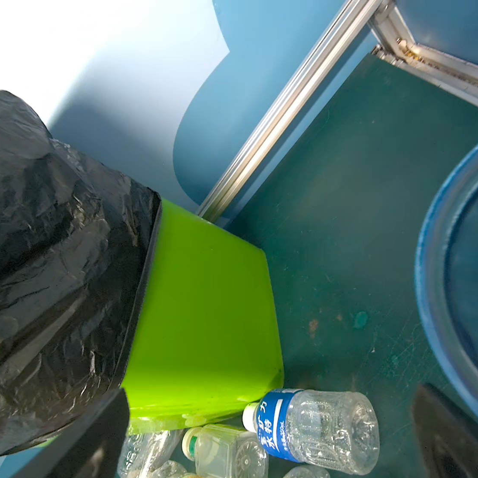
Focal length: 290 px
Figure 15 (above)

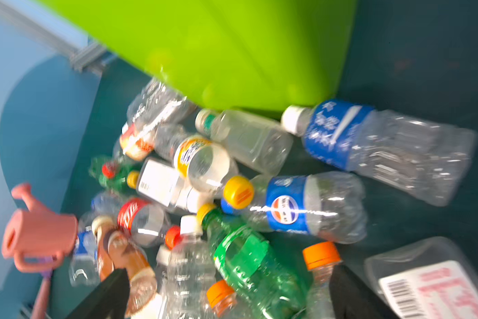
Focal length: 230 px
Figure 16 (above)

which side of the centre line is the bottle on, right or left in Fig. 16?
right

